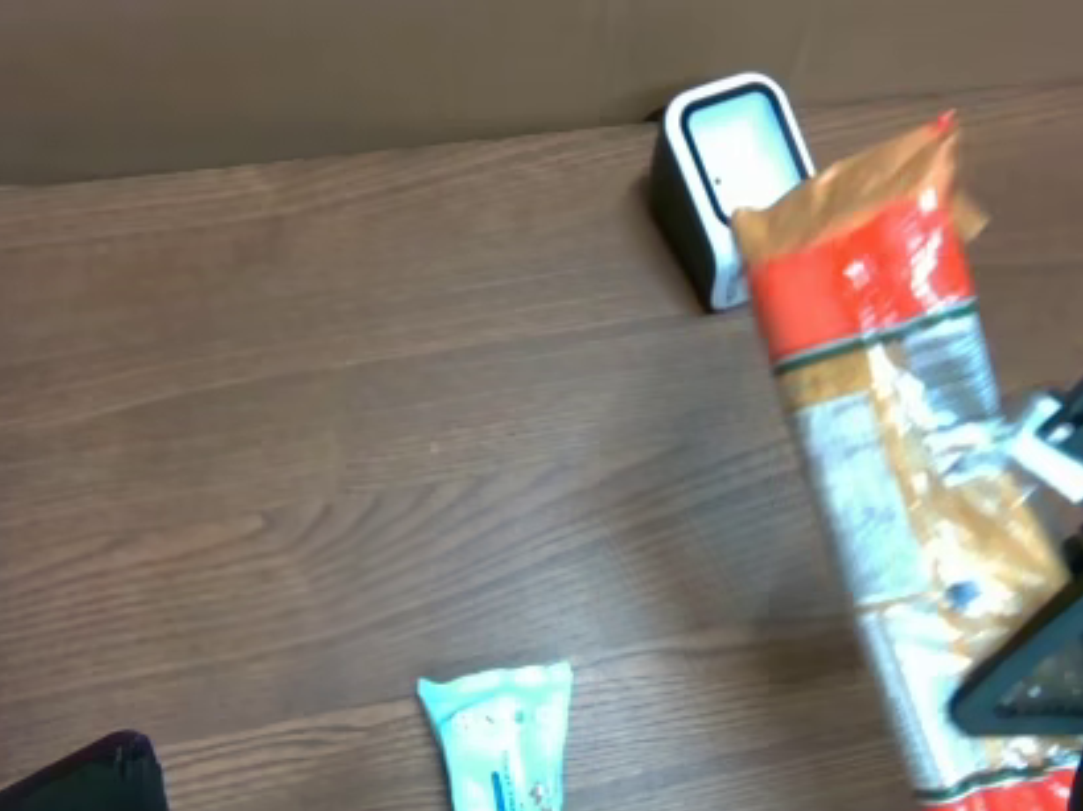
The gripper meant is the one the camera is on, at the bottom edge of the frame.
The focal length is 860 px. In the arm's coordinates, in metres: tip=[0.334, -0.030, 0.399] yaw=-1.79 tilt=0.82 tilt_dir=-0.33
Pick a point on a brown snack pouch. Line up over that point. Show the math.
Brown snack pouch: pixel (854, 246)
Going straight down, the gripper lands at: (505, 795)
Offset right in the picture ≈ 0.112 m
Offset up in the picture ≈ 0.191 m
Picture right, in the arm's axes = (cos(yaw), sin(yaw)) = (cos(-1.79), sin(-1.79)) = (-0.217, -0.976)
Picture up, in the arm's axes = (-sin(yaw), cos(yaw)) = (0.976, -0.217)
Move = offset right * picture right + offset up * picture up = 0.112 * (-0.217, -0.976) + 0.191 * (0.976, -0.217) = (0.162, -0.151) m
Goal = tip + move = (0.334, -0.030) + (0.162, -0.151) = (0.496, -0.181) m
Length of the move = sqrt(0.162^2 + (-0.151)^2) = 0.221 m
Lined up to begin with (within 0.02 m)? 0.221 >= 0.02, so no
